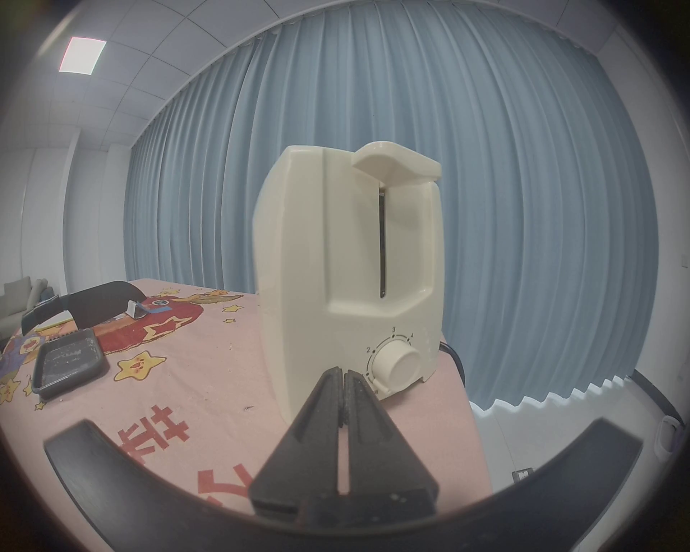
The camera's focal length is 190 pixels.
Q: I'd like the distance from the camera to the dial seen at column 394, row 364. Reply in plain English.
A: Around 8.9 cm.
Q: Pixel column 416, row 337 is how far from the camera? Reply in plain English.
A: It's 11.3 cm away.
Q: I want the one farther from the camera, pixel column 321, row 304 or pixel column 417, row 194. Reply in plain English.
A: I think pixel column 417, row 194.
